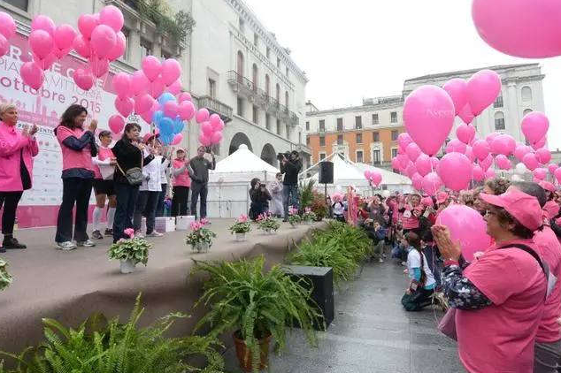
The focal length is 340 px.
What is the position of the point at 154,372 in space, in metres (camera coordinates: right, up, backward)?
(-0.71, -1.05, -2.05)

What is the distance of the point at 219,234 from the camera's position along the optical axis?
5932 mm

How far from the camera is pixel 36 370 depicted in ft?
6.12

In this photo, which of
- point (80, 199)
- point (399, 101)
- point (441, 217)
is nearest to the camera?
point (441, 217)

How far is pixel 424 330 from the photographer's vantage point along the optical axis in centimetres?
438

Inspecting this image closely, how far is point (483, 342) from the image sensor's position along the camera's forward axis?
1.93 metres

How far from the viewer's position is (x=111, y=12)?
5.92 metres

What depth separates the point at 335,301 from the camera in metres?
5.58

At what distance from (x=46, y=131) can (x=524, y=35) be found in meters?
8.92

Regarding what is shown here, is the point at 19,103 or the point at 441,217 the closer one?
the point at 441,217

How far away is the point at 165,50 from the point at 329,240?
14.8 meters

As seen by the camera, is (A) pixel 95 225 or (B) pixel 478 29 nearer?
(B) pixel 478 29

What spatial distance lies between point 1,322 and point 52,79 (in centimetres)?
786

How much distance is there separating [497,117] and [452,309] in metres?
49.5

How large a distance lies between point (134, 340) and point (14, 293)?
87cm

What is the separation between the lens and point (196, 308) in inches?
129

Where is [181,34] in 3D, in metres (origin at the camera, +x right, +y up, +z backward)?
(-5.12, 7.98, -17.59)

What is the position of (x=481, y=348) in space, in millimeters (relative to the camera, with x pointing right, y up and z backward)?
(1115, -891, -1931)

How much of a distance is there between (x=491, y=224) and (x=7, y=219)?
4.94 m

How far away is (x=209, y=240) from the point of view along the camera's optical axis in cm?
390

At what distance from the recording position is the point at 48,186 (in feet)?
25.9

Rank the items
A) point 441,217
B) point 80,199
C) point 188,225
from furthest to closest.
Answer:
point 188,225 > point 80,199 > point 441,217

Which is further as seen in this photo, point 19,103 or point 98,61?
point 19,103
